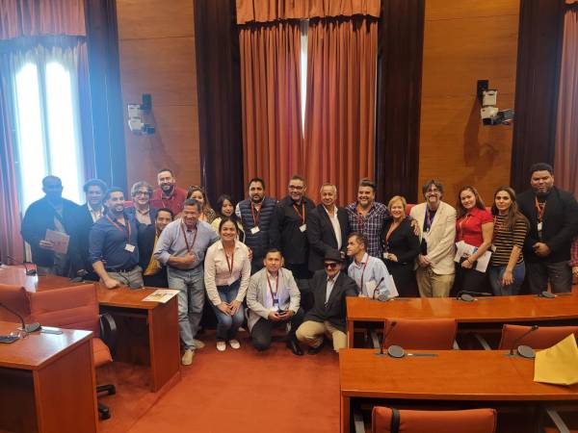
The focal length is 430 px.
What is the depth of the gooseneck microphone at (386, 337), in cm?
249.8
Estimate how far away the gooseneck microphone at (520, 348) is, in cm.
223.0
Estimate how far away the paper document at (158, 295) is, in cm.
328.9
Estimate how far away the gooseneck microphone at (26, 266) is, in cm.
385.9
